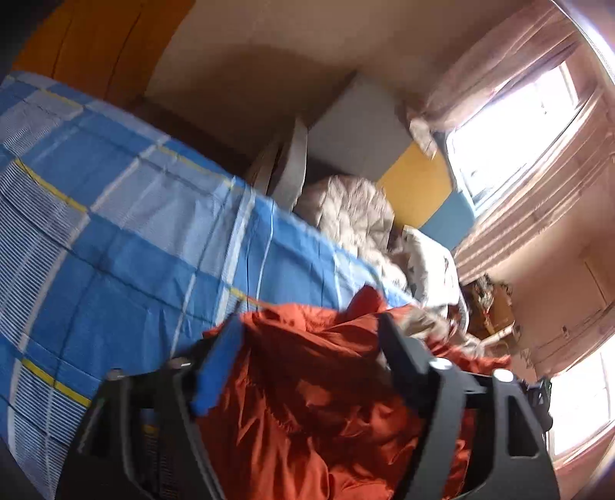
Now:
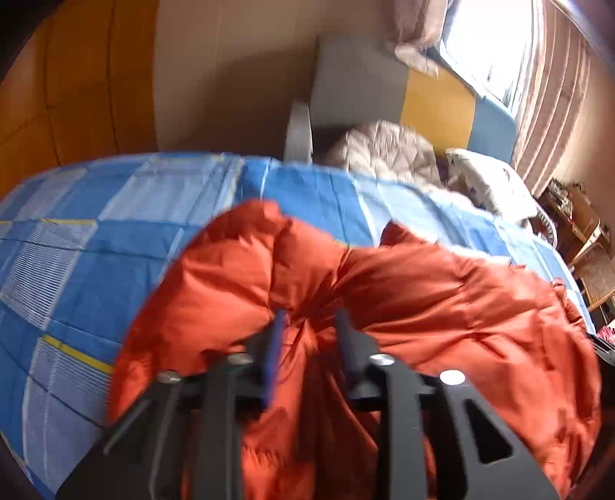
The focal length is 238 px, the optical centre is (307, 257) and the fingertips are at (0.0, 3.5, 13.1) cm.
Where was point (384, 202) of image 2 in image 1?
[352, 284]
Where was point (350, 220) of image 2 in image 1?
[327, 299]
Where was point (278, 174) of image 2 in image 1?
[280, 228]
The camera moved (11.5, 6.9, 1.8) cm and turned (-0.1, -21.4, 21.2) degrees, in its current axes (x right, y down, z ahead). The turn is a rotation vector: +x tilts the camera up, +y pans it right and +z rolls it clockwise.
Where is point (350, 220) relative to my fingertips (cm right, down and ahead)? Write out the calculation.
Same point in image 1: (327, 299)
Lens distortion: small
Corrected for the turn = (327, 299) rotated by (0.1, 21.4, -21.2) degrees = (438, 275)
Disparity in x = 438 - 350 = 88 px
Pixels from centre = 438 - 307 = 131 px
Depth = (focal length · move right - pixels from centre · move ahead) / disparity = (238 · 11.5 - 131 · 1.8) / 88 = (2737 - 235.8) / 88 = 2501.2 / 88 = 28.4 cm
Right of the camera ≈ 5.3 cm
Down from the camera ≈ -4.5 cm
From the fingertips = (right, down, depth) - fingertips = (5.3, -4.5, 28.4) - (0.0, 3.5, 13.1) = (5.3, -8.0, 15.3) cm
Between the fingers? no
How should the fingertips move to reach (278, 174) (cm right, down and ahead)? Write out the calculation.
Same point in image 1: (280, 228)
Lens distortion: small
Corrected for the turn = (280, 228) rotated by (0.1, 21.4, -21.2) degrees = (359, 222)
Disparity in x = 359 - 278 = 81 px
Pixels from centre = 359 - 307 = 52 px
Depth = (focal length · move right - pixels from centre · move ahead) / disparity = (238 · 11.5 - 52 · 1.8) / 81 = (2737 - 93.6) / 81 = 2643.4 / 81 = 32.6 cm
Right of the camera ≈ -4.1 cm
Down from the camera ≈ -12.0 cm
From the fingertips = (right, down, depth) - fingertips = (-4.1, -12.0, 32.6) - (0.0, 3.5, 13.1) = (-4.1, -15.5, 19.5) cm
Between the fingers? no
